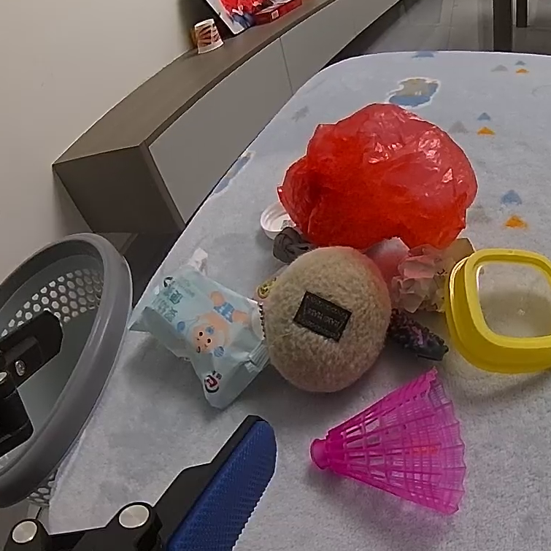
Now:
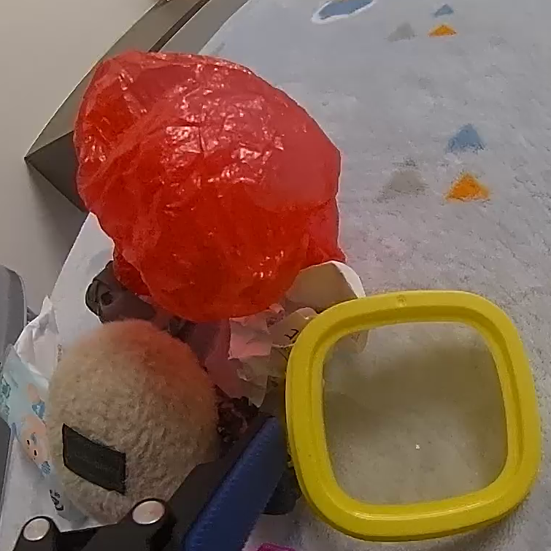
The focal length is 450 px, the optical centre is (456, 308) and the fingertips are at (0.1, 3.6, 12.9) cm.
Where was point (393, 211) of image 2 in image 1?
[474, 230]
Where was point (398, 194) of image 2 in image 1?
[475, 222]
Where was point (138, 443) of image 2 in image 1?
[361, 308]
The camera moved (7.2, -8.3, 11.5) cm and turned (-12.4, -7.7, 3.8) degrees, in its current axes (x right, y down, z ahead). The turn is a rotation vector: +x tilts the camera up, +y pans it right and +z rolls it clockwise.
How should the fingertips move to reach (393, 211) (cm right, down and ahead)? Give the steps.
Same point in image 1: (474, 230)
Lens distortion: small
Corrected for the turn = (474, 230) rotated by (12.4, 7.7, -3.8) degrees = (530, 119)
Shift in x = 530 − 393 = 137 px
Pixels from centre = 530 − 456 = 74 px
Depth = (focal length × move right − pixels from centre × move ahead) ÷ shift = (450 × 7.2 − 74 × 11.5) ÷ 137 = (3240 − 851) ÷ 137 = 2389 ÷ 137 = 17.4 cm
Right of the camera = (x − centre x) × depth ÷ focal length = (393 − 456) × 17.4 ÷ 450 = -2.4 cm
Down from the camera = (y − centre y) × depth ÷ focal length = (211 − 308) × 17.4 ÷ 450 = -3.8 cm
From the fingertips = (right, down, depth) − fingertips = (-2.4, -3.8, 17.4) − (0.1, 3.6, 12.9) = (-2.5, -7.4, 4.5) cm
Between the fingers? no
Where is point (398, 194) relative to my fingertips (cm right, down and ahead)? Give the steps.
Same point in image 1: (475, 222)
Lens distortion: small
Corrected for the turn = (475, 222) rotated by (12.4, 7.7, -3.8) degrees = (530, 109)
Shift in x = 530 − 398 = 132 px
Pixels from centre = 530 − 456 = 74 px
Depth = (focal length × move right − pixels from centre × move ahead) ÷ shift = (450 × 7.2 − 74 × 11.5) ÷ 132 = (3240 − 851) ÷ 132 = 2389 ÷ 132 = 18.1 cm
Right of the camera = (x − centre x) × depth ÷ focal length = (398 − 456) × 18.1 ÷ 450 = -2.3 cm
Down from the camera = (y − centre y) × depth ÷ focal length = (194 − 308) × 18.1 ÷ 450 = -4.6 cm
From the fingertips = (right, down, depth) − fingertips = (-2.3, -4.6, 18.1) − (0.1, 3.6, 12.9) = (-2.4, -8.2, 5.2) cm
Between the fingers? no
